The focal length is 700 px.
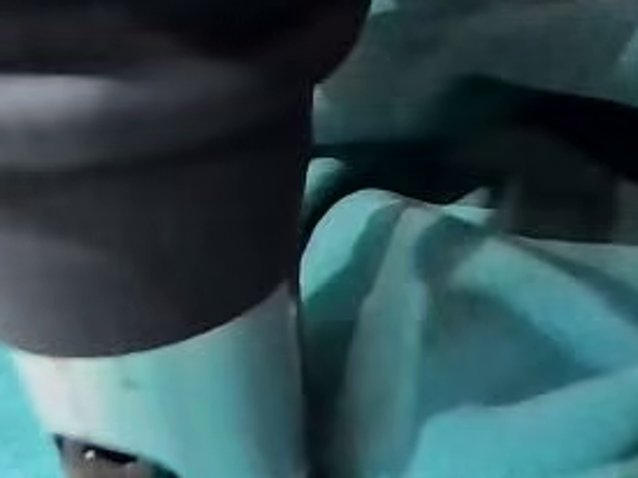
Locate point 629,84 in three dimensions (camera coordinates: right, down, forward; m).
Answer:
(0.035, -0.017, 0.074)

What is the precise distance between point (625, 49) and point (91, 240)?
5.8 cm

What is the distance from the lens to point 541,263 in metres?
0.079

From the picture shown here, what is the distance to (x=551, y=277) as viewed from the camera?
77 millimetres

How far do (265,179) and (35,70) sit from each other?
0.018 meters

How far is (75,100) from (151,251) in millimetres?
13

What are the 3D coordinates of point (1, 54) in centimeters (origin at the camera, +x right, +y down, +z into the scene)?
(-2.2, -1.3, 5.2)

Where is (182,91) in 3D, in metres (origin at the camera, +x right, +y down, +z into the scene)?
(-0.009, -0.010, 0.049)

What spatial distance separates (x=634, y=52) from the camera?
7.3 cm

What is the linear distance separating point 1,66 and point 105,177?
11 millimetres

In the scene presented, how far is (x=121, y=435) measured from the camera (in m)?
0.066

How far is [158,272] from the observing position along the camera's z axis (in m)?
0.059

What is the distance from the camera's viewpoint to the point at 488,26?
82 mm

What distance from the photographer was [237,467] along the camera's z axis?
67 mm

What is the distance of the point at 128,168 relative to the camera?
55 millimetres

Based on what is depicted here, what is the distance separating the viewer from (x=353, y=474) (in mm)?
74

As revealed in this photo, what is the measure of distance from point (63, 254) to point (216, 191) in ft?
0.044

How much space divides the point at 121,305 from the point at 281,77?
0.077ft
